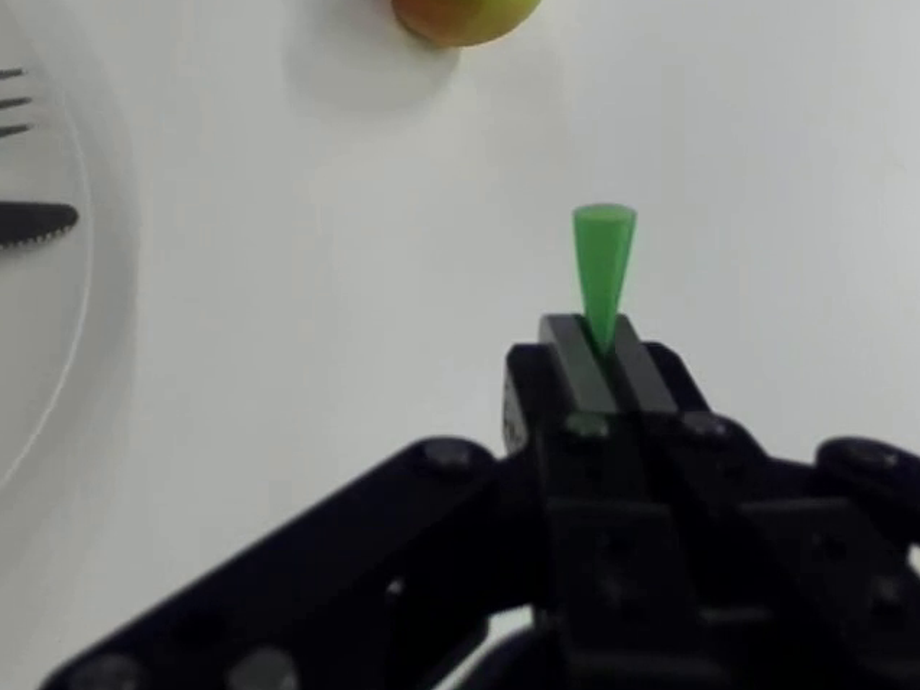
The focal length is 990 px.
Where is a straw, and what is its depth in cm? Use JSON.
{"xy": [602, 253], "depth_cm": 15.5}
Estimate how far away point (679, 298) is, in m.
0.493
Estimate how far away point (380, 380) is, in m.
0.376
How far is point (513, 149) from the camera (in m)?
0.464
